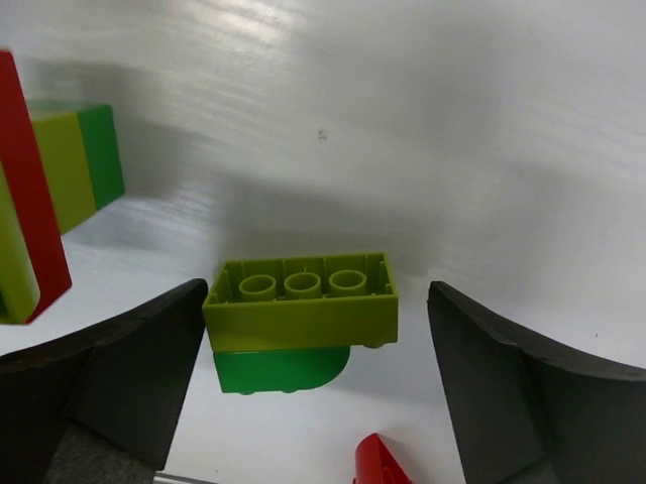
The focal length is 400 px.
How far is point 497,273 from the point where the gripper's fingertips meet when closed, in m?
0.072

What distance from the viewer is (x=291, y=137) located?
0.135 metres

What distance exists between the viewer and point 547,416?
67mm

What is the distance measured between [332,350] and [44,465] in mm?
83

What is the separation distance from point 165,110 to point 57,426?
0.098m

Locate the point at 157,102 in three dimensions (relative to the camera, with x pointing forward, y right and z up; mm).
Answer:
(130, -58, 45)

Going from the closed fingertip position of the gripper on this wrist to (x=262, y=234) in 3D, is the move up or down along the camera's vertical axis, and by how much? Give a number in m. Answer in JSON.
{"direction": "up", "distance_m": 0.021}

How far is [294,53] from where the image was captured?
0.407 feet

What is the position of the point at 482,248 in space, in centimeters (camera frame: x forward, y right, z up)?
(15.3, 5.8, -0.4)

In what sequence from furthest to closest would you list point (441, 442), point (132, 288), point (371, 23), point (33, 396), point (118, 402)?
point (441, 442)
point (132, 288)
point (371, 23)
point (118, 402)
point (33, 396)

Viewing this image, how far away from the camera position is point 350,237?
151 mm

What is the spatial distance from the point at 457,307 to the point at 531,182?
5.9 centimetres

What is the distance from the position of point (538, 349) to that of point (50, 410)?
0.309 feet

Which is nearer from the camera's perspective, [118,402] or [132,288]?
[118,402]

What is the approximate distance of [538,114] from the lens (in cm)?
13.1

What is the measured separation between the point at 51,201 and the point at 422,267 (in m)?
0.123

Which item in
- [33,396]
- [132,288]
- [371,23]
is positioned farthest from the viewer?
[132,288]

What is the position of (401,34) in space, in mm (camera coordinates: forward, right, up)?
(122, 21, 63)

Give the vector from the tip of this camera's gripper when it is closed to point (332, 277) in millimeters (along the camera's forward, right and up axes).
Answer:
(-17, 6, 6)

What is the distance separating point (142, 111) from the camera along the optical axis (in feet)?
0.431

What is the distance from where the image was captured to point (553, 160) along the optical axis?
0.138m

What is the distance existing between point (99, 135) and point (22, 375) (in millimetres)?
87

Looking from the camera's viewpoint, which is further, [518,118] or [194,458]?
[194,458]

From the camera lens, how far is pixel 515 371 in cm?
7.8

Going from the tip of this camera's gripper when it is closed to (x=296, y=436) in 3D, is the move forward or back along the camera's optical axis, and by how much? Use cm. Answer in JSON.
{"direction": "forward", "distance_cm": 4.9}

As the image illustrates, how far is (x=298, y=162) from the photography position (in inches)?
5.47

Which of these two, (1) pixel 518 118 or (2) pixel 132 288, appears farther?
(2) pixel 132 288
